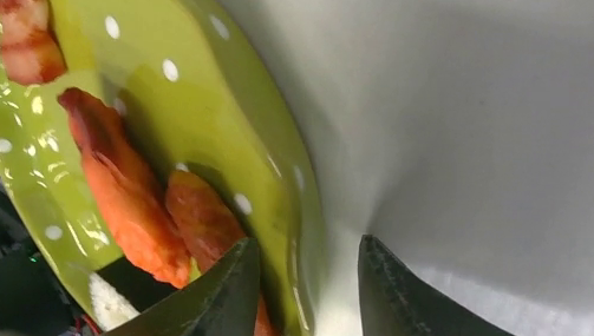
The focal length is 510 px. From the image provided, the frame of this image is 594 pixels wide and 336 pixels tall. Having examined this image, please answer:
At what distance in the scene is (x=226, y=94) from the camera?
126mm

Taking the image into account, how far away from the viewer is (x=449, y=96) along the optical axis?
11.6cm

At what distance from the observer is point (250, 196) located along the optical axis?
162 mm

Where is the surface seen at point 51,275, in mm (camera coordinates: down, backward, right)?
(65, -310, -149)

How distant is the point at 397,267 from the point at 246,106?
0.053 m

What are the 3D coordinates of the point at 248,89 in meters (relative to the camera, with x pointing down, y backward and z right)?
(-0.020, -0.130, -0.012)

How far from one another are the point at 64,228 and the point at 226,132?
5.81 inches

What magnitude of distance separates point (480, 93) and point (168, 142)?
0.109m

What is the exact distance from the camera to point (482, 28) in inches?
4.16

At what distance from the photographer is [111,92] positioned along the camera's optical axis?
190 millimetres

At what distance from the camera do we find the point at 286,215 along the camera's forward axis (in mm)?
139

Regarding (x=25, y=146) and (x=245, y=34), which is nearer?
(x=245, y=34)

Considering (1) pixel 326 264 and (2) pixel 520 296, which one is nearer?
(2) pixel 520 296

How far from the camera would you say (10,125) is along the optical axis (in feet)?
0.803

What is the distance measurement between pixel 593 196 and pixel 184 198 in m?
0.113

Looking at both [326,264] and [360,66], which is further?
[326,264]

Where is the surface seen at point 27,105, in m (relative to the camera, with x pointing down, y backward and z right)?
(-0.028, -0.235, -0.122)

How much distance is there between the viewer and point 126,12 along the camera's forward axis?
16.3cm

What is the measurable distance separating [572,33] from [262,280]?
0.380 feet

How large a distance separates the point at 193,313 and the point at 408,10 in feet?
0.258

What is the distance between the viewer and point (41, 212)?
26.0 cm

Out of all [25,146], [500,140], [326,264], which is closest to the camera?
[500,140]

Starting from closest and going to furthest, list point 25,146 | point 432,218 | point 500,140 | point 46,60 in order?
point 500,140 < point 432,218 < point 46,60 < point 25,146
